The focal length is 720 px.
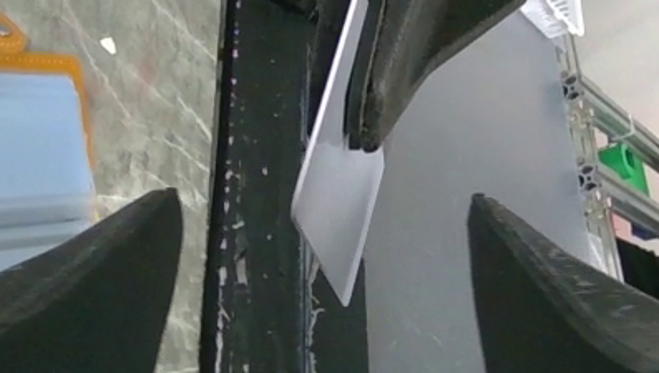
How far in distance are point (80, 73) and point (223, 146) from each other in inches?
3.98

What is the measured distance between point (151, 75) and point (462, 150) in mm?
323

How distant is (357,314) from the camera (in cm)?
46.8

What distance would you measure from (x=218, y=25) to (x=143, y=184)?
0.416ft

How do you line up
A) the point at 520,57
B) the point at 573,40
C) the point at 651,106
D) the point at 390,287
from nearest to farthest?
the point at 390,287
the point at 520,57
the point at 573,40
the point at 651,106

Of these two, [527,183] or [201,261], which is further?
[527,183]

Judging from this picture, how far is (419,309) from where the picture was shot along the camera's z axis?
1.711 ft

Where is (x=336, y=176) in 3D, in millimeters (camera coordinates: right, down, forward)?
(1, -2, 112)

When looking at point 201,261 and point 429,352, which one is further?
point 429,352

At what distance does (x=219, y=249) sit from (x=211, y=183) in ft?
0.132

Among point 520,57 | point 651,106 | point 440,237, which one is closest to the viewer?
point 440,237

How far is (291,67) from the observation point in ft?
1.608

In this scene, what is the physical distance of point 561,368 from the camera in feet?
0.272

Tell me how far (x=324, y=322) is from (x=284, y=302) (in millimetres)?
31

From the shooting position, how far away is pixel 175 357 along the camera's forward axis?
367 mm

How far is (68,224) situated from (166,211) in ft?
0.700

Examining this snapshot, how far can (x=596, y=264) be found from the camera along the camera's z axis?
0.789 meters

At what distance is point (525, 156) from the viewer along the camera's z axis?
0.731 metres

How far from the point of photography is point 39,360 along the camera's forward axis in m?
0.084

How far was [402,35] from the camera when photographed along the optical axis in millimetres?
106

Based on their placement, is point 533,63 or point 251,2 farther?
point 533,63

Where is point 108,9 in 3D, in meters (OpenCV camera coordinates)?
(-0.122, -0.098, 0.392)

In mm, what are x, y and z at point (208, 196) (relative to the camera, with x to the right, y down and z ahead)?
(-68, 5, 410)
